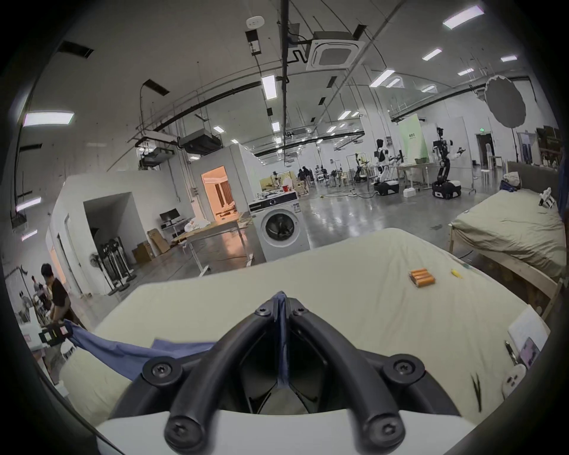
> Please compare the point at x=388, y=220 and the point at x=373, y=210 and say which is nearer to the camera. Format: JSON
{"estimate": "point at x=388, y=220"}
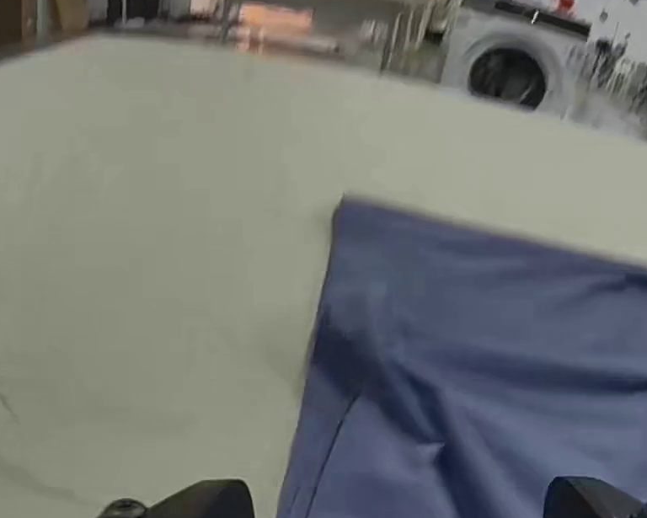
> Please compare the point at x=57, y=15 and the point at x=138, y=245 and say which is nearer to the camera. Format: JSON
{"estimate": "point at x=138, y=245"}
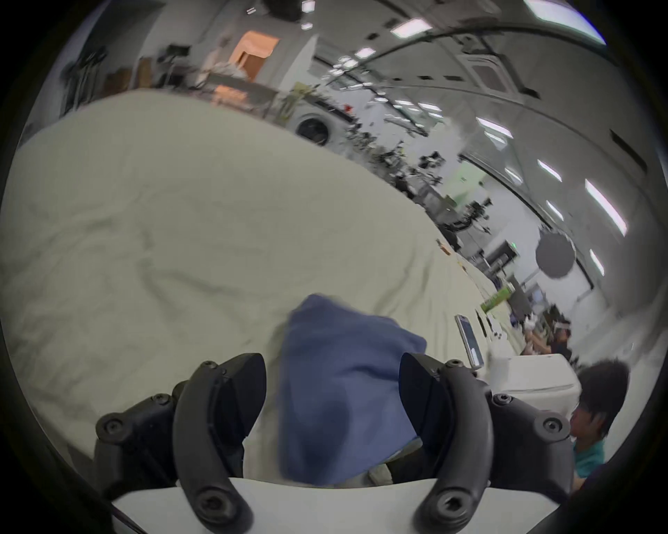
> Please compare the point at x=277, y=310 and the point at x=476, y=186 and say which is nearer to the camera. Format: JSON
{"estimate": "point at x=277, y=310"}
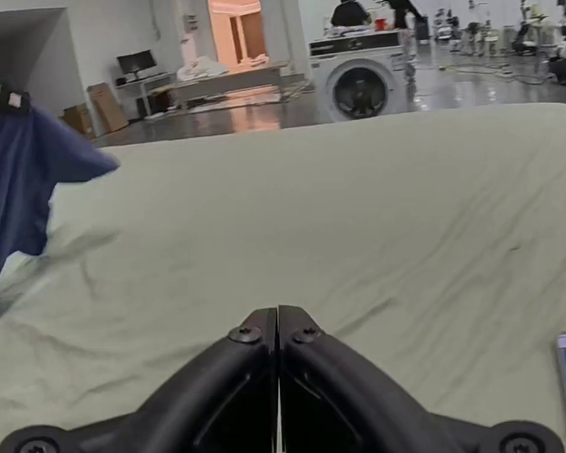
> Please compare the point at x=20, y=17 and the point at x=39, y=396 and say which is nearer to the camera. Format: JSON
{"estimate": "point at x=39, y=396"}
